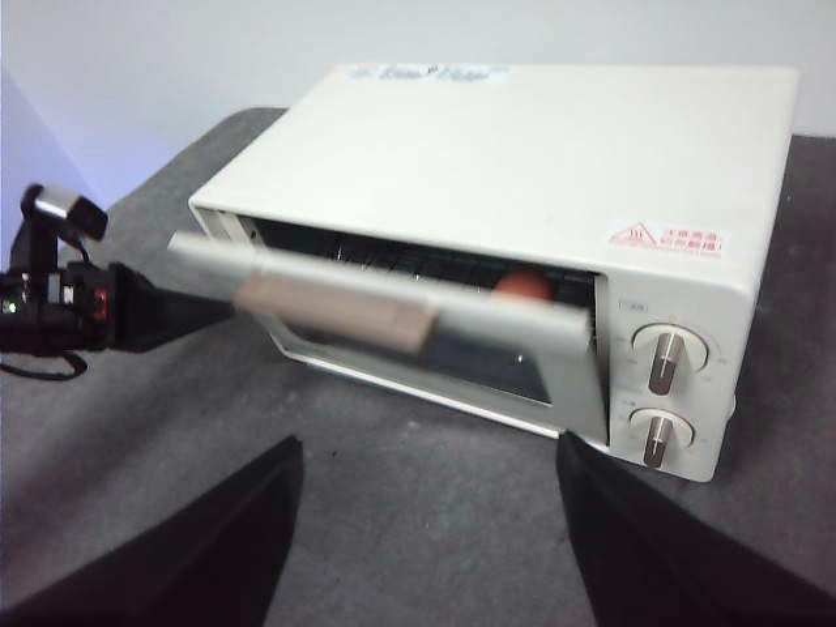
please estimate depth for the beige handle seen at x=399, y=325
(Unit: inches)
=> About 12.6 in from the camera.
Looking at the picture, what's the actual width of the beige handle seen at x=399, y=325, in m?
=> It's about 0.025 m across.
